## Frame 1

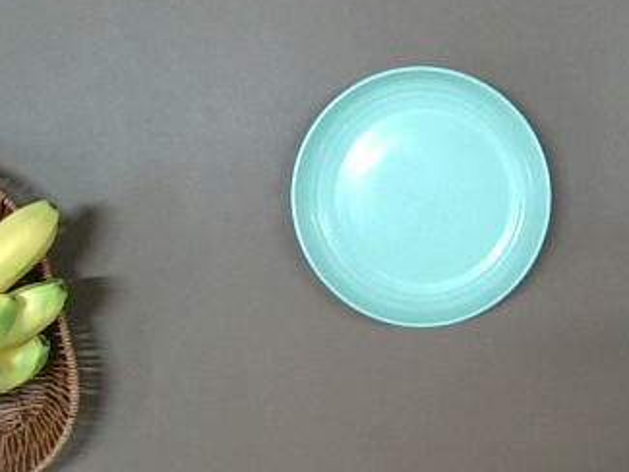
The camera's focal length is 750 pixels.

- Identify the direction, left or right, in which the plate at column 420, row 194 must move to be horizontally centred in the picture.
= left
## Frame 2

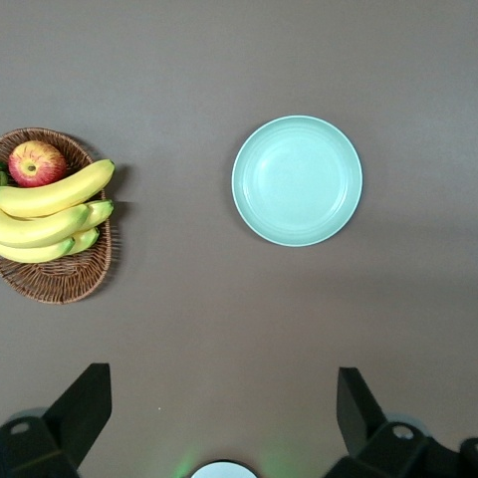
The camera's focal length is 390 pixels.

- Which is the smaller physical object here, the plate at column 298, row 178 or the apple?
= apple
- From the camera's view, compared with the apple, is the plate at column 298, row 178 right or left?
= right
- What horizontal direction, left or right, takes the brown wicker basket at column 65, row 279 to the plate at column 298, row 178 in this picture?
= right
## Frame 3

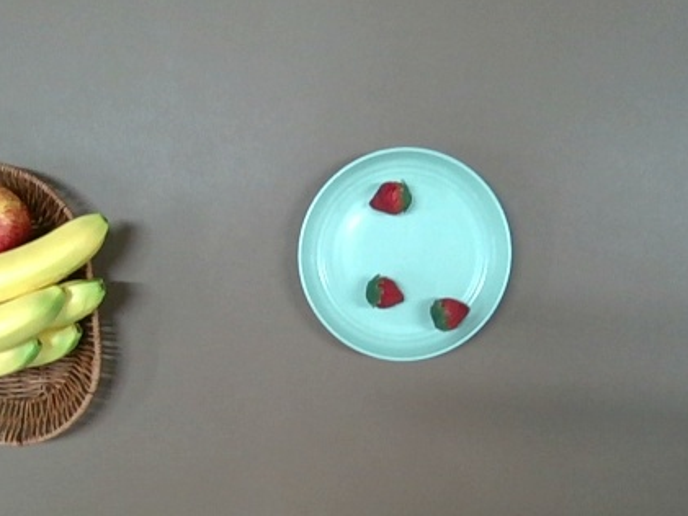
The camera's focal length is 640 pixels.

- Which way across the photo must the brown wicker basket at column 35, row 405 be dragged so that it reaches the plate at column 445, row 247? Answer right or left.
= right
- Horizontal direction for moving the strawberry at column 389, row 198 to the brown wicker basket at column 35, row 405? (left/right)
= left
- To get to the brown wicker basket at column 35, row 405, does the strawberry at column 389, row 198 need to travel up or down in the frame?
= down
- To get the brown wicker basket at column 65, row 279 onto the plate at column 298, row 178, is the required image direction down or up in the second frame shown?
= up
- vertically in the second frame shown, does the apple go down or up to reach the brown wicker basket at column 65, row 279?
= down
